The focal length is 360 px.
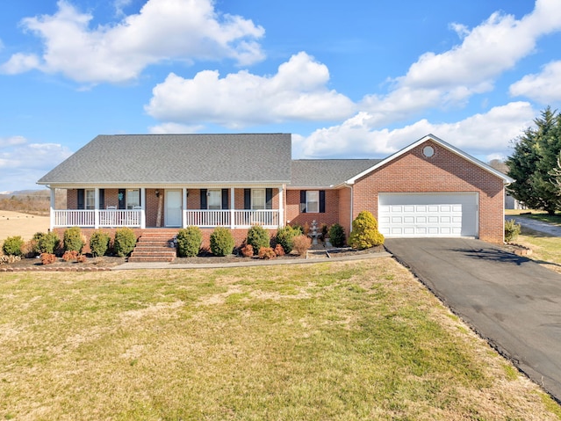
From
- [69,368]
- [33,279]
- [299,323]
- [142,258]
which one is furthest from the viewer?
[142,258]

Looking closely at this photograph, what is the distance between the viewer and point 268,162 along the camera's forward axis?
66.3ft

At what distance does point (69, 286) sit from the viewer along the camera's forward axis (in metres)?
12.0

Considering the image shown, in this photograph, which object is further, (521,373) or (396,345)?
(396,345)

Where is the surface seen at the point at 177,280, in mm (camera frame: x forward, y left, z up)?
(12597, 3635, -2485)

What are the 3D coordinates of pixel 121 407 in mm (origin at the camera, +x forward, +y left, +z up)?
(4974, 2221, -2748)

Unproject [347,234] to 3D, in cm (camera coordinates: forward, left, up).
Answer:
(1882, -352, -125)

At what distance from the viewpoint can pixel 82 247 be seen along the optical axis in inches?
703

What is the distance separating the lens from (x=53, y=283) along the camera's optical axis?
1254cm

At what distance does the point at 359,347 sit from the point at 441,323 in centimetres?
217

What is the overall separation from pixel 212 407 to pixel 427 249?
12.1 metres

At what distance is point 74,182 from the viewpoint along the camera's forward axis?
60.7 ft

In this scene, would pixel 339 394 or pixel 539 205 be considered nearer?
pixel 339 394

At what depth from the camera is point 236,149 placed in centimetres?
2182

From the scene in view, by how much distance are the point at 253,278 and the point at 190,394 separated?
7.49 meters

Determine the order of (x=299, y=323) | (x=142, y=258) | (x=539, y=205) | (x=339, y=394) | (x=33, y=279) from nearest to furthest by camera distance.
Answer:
(x=339, y=394), (x=299, y=323), (x=33, y=279), (x=142, y=258), (x=539, y=205)

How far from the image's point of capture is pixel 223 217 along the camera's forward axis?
19.2 metres

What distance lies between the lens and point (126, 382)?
5.63 metres

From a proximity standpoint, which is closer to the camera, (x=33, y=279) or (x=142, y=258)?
(x=33, y=279)

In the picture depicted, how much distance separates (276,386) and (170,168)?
16.4m

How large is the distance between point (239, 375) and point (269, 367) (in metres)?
0.53

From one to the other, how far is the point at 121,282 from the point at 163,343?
6.24 metres

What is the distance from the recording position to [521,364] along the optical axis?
5.85 meters
